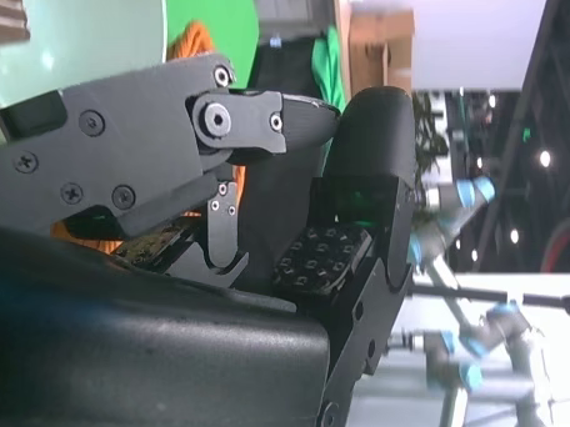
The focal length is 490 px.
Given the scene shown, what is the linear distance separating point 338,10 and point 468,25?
0.846 m

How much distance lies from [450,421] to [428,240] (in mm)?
606

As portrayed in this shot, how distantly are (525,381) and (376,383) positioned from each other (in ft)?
1.706

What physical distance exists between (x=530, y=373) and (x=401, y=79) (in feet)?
5.335

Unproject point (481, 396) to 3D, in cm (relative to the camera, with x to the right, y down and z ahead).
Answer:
(67.9, 63.5, 160.5)

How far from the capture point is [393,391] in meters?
1.649

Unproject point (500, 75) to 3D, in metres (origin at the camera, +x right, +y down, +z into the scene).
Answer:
(1.239, -0.797, 2.674)

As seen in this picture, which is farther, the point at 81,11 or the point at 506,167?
the point at 506,167

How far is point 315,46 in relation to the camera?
1.332m

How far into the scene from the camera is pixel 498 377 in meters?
1.620

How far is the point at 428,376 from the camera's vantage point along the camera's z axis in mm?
1495

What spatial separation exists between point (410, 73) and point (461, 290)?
1876 millimetres

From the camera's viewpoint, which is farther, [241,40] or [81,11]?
[241,40]

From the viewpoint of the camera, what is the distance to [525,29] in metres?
2.433

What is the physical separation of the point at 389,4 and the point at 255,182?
167.9 cm

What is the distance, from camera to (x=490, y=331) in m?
1.676

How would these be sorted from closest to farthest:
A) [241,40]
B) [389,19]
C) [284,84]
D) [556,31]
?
[241,40] < [284,84] < [389,19] < [556,31]

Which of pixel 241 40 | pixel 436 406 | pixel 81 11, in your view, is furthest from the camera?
pixel 436 406

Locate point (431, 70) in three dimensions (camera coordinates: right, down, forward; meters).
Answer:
(0.830, -0.811, 2.675)

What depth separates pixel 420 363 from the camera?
159.6 cm

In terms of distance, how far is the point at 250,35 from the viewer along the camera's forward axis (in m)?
0.871

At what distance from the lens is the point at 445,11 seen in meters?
2.381
